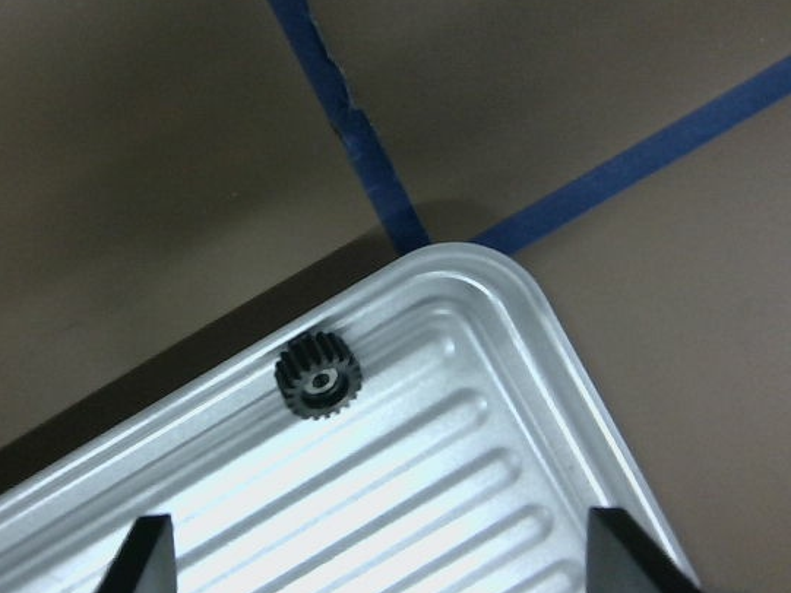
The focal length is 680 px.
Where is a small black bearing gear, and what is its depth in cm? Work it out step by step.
Pixel: (318, 371)
Edges: (299, 336), (336, 412)
Size in pixels = sqrt((336 - 299)**2 + (412 - 336)**2) = 85 px
Physical size ~ 2.3 cm
Depth = focal length * physical size / size in pixels = 680 * 2.3 / 85 = 18.4 cm
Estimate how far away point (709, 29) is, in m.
0.194
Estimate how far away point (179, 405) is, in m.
0.182
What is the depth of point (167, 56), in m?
0.183
